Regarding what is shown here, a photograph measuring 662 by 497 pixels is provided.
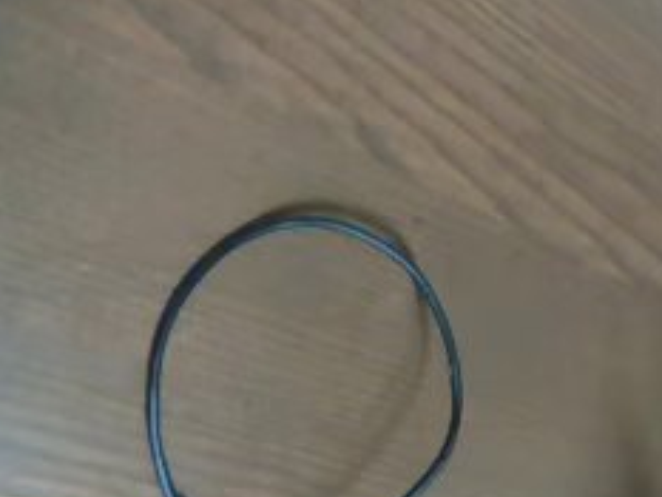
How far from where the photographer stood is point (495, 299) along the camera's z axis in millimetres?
451

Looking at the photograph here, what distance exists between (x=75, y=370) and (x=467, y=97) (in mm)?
215

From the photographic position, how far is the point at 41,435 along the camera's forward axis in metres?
0.33

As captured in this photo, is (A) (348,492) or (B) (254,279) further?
(A) (348,492)

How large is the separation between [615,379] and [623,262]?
66 mm

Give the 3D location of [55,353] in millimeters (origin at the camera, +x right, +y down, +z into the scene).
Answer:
(-97, 37, 329)

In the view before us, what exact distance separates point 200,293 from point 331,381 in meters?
0.07

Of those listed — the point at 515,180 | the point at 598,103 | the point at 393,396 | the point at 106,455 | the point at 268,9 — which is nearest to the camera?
the point at 106,455

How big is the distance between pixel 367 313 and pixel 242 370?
6.5 cm

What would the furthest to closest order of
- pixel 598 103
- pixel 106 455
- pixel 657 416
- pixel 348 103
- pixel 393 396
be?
pixel 657 416 > pixel 598 103 > pixel 393 396 > pixel 348 103 > pixel 106 455

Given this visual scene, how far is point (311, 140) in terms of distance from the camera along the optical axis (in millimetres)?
382

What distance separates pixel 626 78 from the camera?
1.619 ft

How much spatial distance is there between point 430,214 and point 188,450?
0.497 ft

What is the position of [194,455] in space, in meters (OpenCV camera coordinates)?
(-0.053, 0.082, 0.364)

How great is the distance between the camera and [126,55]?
13.19 inches

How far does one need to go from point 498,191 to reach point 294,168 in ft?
0.39

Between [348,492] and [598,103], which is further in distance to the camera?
[598,103]

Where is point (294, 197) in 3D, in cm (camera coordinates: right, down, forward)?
(-1.5, -2.1, 38.0)

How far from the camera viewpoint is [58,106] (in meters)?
0.32

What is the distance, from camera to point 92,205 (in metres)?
0.33

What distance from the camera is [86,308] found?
13.15 inches

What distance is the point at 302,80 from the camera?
0.38 metres

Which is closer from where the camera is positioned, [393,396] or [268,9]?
[268,9]
